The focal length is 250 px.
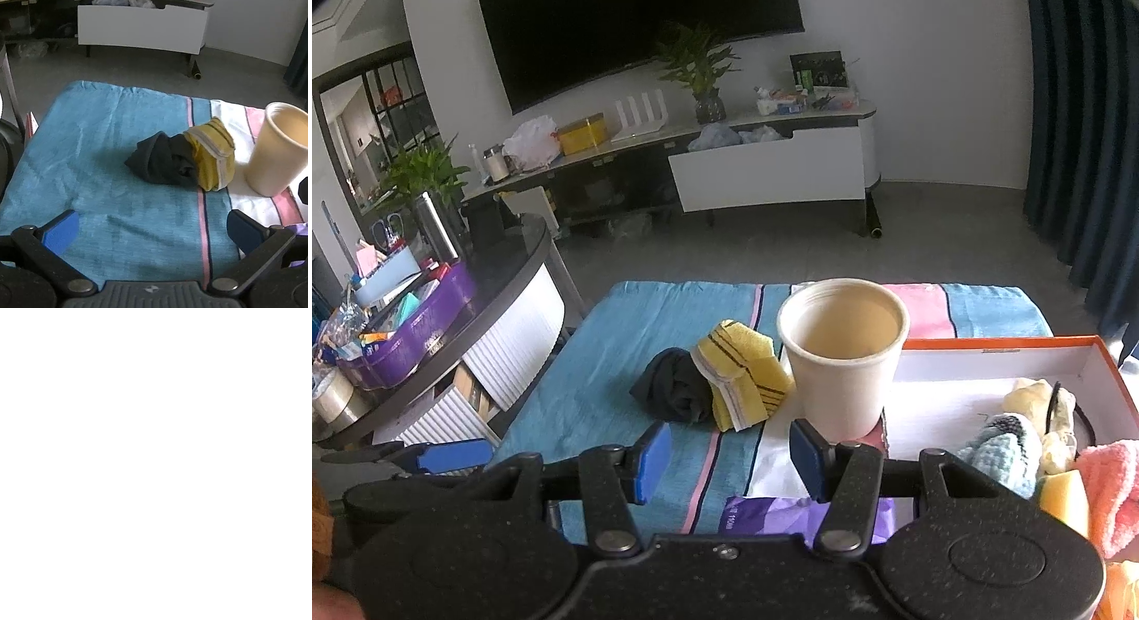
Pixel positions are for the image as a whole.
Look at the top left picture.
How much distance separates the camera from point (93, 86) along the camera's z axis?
1.262 ft

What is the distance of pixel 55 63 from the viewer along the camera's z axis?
1.12m

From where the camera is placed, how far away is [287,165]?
231 millimetres

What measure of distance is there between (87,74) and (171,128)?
2.891 ft

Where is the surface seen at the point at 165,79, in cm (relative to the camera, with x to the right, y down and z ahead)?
(5.6, -34.9, 111.7)

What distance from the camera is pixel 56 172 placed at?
0.849 feet

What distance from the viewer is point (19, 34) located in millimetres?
1024

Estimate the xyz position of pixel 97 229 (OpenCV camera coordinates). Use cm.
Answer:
(-5.3, 7.2, 22.1)

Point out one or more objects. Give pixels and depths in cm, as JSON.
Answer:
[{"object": "dark rolled cloth", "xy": [161, 162], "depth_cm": 25.9}, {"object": "beige paper cup", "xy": [282, 149], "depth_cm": 22.4}, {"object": "yellow striped cloth", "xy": [212, 158], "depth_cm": 25.2}, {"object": "blue striped towel", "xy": [95, 143], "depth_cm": 30.1}]

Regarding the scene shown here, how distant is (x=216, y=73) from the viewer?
1.23 meters

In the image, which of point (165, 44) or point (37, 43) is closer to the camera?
point (165, 44)

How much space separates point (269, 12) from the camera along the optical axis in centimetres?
113.7

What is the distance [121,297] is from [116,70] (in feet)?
3.85

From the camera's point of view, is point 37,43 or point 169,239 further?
point 37,43

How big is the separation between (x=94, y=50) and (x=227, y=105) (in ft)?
3.57

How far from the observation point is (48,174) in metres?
0.26

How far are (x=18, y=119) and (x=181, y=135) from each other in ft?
1.80

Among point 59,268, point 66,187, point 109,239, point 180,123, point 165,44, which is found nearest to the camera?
point 59,268
